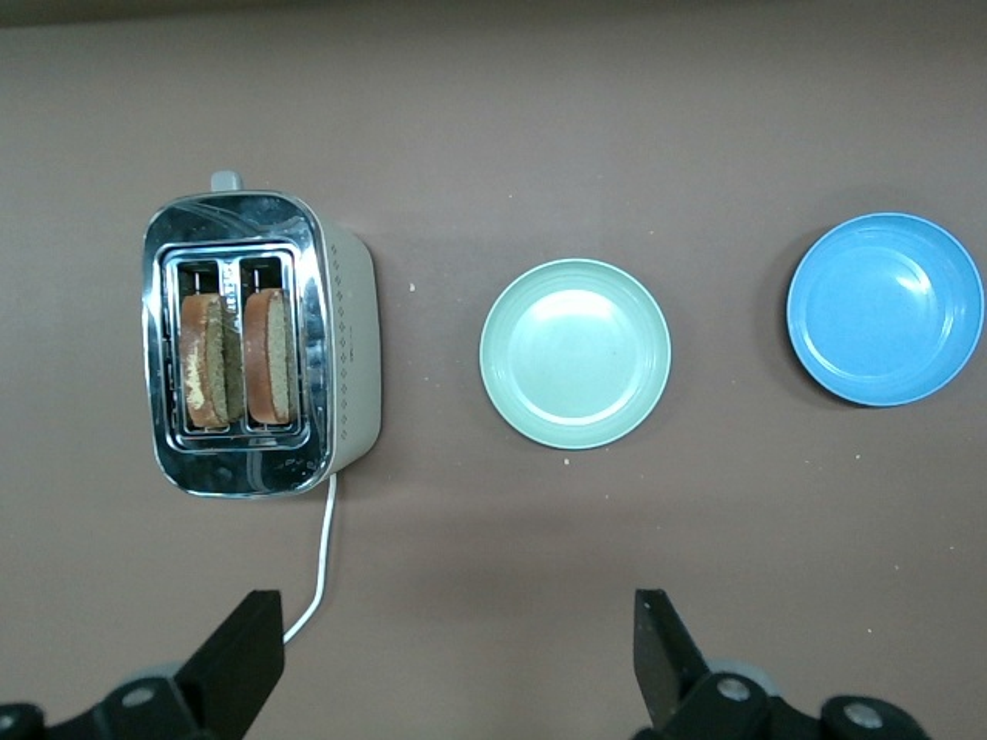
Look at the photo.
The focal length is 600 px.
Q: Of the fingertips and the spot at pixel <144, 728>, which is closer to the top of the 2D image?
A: the fingertips
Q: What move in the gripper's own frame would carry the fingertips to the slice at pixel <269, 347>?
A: 16.0 centimeters left, 6.0 centimeters up, 28.2 centimeters forward
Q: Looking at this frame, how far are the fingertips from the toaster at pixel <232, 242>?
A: 40.4 centimeters
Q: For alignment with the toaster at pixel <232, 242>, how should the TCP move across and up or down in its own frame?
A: 20.2 centimeters left, 14.1 centimeters up
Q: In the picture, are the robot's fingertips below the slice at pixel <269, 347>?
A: yes
